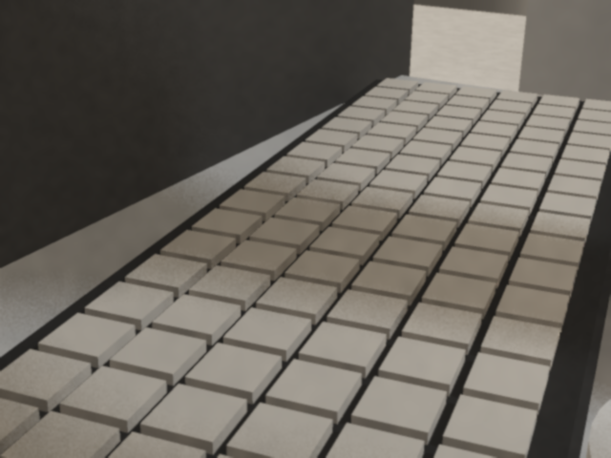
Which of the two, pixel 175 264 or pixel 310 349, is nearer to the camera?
pixel 310 349

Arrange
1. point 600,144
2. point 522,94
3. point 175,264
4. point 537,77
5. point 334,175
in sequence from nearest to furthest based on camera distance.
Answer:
point 175,264 < point 334,175 < point 600,144 < point 522,94 < point 537,77

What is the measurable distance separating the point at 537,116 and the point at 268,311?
8.29 inches

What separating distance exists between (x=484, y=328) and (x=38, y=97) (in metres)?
0.155

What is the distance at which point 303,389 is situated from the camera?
198 millimetres

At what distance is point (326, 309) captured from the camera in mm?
238

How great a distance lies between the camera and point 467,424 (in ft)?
0.615

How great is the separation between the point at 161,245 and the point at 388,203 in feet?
0.245

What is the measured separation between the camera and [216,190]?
35.8 centimetres

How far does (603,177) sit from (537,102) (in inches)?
4.08

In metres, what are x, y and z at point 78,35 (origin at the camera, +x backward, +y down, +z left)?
(-0.300, -0.062, 0.073)

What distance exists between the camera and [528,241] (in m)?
0.273

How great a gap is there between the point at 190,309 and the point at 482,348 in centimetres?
7.2

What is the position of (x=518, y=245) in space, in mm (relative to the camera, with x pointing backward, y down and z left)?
(-278, 5, -64)

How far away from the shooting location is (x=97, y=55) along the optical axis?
31.0 cm

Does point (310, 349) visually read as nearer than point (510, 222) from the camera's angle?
Yes

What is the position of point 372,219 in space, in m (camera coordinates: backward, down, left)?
(-0.287, -0.003, -0.021)

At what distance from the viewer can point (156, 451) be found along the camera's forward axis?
0.177 meters

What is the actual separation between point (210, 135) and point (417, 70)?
334.8cm

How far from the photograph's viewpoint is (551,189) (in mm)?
315

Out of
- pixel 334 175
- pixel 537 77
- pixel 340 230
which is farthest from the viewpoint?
pixel 537 77

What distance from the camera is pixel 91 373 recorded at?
0.208m

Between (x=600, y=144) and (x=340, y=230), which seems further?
(x=600, y=144)
